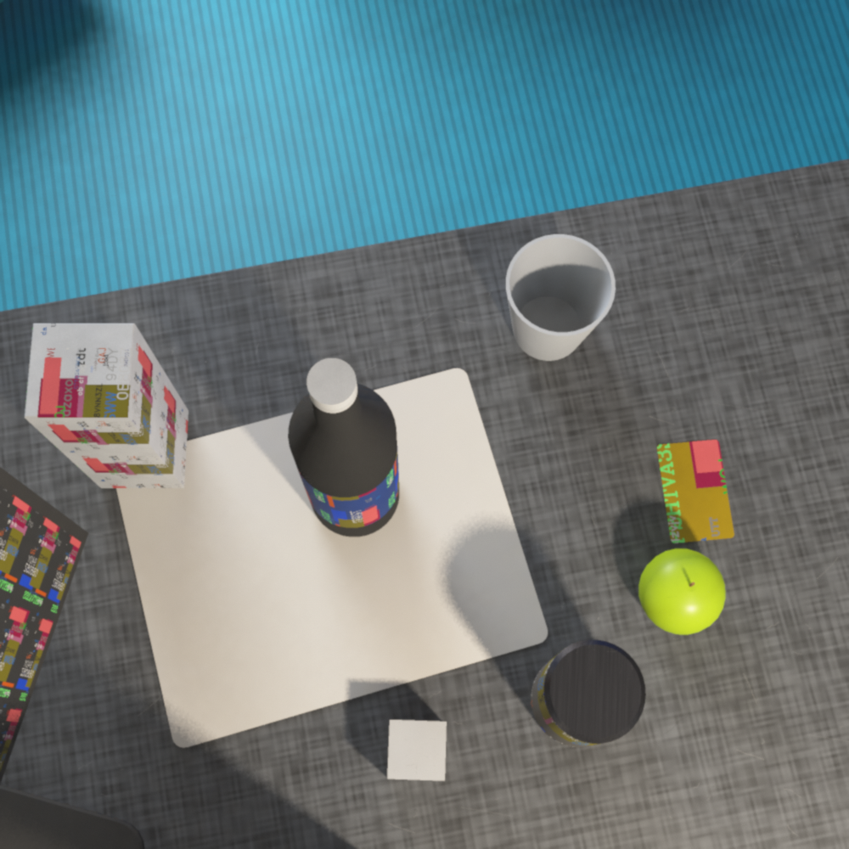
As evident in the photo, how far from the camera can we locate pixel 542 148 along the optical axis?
1803 mm

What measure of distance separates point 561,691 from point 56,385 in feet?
1.364

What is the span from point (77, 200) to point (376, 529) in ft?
3.250

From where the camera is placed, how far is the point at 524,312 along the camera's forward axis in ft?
3.499

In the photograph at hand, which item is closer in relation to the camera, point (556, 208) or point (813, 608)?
point (813, 608)

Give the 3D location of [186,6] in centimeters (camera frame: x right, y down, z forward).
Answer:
(-36.8, -64.6, 186.6)

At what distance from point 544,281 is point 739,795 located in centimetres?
45.2

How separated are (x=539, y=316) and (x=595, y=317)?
74 millimetres

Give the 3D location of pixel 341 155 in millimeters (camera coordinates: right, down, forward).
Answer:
(-123, -400, 1797)

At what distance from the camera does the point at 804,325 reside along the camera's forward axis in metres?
1.070

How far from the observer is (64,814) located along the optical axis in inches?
37.00

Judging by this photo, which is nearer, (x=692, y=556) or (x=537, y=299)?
(x=692, y=556)

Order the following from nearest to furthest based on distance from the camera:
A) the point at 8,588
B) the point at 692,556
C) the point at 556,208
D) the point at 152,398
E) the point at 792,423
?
1. the point at 8,588
2. the point at 152,398
3. the point at 692,556
4. the point at 792,423
5. the point at 556,208

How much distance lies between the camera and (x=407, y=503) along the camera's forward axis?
102.0 centimetres

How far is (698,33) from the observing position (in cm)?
186.0

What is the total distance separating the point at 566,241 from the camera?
989 millimetres

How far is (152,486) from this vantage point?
1.014 m
